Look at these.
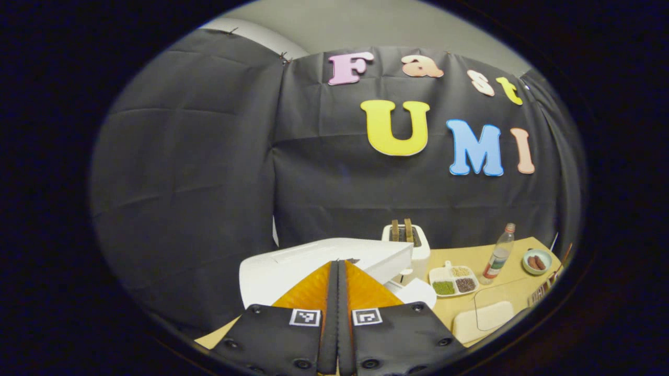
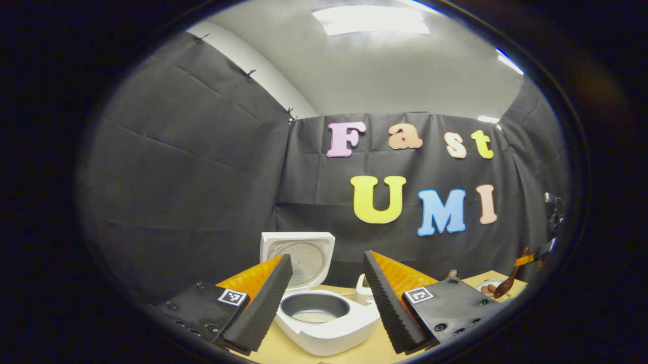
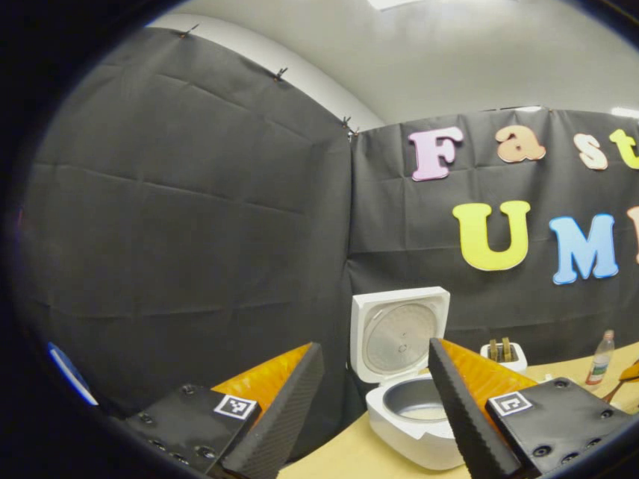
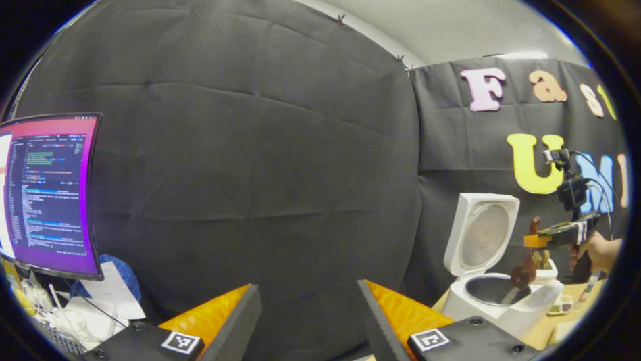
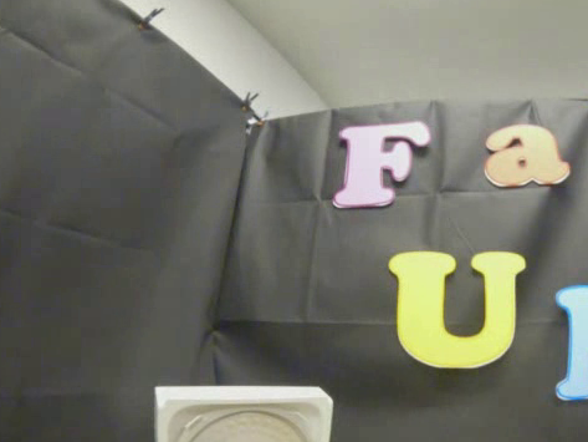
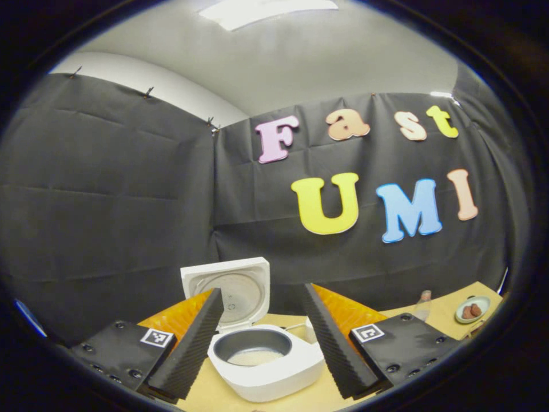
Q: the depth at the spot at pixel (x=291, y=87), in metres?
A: 2.315 metres
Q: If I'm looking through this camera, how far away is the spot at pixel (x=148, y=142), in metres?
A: 0.817 metres
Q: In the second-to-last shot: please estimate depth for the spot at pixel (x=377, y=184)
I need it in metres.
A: 1.208 metres
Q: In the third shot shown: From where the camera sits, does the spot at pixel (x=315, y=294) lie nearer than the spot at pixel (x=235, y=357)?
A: No
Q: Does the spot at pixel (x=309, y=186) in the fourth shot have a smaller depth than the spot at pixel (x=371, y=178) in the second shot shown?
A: Yes
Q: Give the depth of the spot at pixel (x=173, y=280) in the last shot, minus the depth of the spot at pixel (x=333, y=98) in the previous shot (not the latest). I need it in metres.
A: -2.647 metres
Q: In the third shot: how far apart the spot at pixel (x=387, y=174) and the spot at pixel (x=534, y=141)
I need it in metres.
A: 0.846 metres
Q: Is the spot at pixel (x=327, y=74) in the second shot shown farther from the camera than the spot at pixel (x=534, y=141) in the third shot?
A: Yes
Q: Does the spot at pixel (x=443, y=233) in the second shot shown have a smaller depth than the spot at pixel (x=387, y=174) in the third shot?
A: Yes
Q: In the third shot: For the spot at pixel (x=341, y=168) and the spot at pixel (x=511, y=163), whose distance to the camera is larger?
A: The spot at pixel (x=341, y=168)
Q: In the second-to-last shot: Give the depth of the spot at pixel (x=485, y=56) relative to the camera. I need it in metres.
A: 2.482 metres
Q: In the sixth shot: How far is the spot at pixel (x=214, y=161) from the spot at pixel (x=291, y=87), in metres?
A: 2.130 metres
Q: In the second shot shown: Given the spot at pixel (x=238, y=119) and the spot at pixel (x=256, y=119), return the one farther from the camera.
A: The spot at pixel (x=256, y=119)
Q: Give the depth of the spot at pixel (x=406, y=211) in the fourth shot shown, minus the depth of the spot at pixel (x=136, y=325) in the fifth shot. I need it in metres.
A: 0.153 metres
